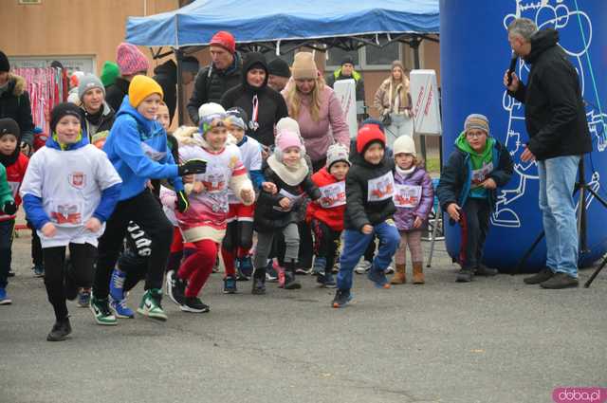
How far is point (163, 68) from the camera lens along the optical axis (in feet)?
47.2

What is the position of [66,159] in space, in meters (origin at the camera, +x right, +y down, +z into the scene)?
(-1.55, -0.27, 8.79)

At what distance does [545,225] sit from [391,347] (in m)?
3.36

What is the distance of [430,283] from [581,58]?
7.79ft

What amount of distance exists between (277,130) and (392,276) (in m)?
1.78

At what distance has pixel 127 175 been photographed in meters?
9.34

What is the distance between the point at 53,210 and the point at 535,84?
4.27 metres

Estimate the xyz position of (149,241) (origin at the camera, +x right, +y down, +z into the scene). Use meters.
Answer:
(-1.12, 0.29, 9.73)

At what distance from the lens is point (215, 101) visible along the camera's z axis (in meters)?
12.5

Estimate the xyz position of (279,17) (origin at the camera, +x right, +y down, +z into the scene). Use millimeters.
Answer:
(-345, -2626, 19125)

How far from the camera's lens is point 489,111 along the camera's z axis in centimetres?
1192

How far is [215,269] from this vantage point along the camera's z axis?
13.0 m

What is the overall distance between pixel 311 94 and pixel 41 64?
23.2 metres

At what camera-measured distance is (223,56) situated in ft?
40.7

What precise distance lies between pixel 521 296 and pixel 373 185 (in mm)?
1467

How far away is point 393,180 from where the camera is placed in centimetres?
1045

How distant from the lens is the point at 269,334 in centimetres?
895

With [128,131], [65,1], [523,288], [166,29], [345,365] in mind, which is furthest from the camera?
[65,1]

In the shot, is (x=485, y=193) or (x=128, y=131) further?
(x=485, y=193)

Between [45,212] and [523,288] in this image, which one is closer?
[45,212]

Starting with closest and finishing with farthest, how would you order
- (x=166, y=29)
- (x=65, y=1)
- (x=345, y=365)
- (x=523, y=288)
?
(x=345, y=365) < (x=523, y=288) < (x=166, y=29) < (x=65, y=1)

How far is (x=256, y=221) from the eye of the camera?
1125 cm

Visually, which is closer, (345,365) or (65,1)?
(345,365)
